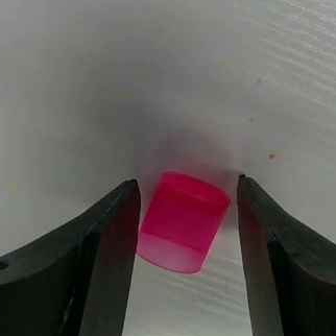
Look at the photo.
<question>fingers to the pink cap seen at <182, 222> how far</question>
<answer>0.5 inches.</answer>
